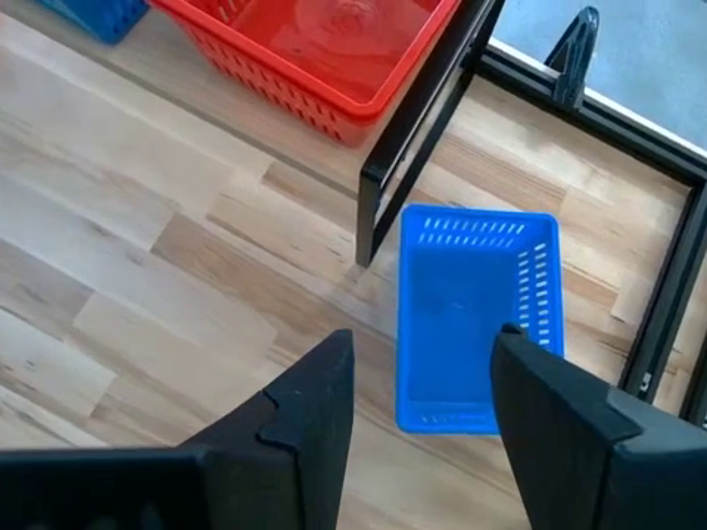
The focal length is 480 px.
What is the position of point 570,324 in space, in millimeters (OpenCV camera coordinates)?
(177, 49, 377)

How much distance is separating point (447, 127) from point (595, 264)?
0.173m

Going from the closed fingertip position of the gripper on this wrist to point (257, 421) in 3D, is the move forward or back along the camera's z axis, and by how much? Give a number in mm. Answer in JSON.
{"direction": "back", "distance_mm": 44}

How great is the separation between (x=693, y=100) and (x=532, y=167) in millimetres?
1412

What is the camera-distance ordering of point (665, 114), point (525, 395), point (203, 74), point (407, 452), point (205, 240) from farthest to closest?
1. point (665, 114)
2. point (205, 240)
3. point (407, 452)
4. point (203, 74)
5. point (525, 395)

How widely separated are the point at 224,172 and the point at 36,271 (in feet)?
0.527

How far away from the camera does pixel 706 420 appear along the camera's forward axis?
34.6cm

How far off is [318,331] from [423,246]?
0.107 meters

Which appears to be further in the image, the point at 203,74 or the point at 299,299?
the point at 299,299

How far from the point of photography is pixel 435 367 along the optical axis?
366 millimetres

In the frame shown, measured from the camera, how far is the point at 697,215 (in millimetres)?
388

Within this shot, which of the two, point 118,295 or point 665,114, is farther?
point 665,114

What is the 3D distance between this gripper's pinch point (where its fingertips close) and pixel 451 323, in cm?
27.5

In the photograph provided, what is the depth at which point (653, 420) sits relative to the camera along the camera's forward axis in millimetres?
62

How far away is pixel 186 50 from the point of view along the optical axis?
253 mm

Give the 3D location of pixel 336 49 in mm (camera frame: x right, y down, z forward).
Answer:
(-8, -111, 246)

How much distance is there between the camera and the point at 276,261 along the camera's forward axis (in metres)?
0.384

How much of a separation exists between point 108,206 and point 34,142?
0.085m

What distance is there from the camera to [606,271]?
389 mm

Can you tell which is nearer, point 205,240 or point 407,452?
point 407,452

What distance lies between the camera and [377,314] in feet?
1.232

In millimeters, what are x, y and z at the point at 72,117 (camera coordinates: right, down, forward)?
(-232, -123, 407)

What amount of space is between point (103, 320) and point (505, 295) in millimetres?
313

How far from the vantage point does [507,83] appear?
42.0cm

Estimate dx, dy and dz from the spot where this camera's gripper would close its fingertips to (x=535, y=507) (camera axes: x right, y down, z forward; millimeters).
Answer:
(15, 23, -28)

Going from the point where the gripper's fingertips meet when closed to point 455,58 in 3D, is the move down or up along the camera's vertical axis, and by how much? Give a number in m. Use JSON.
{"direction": "up", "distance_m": 0.118}

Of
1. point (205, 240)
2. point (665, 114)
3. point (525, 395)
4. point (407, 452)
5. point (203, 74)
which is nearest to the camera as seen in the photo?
point (525, 395)
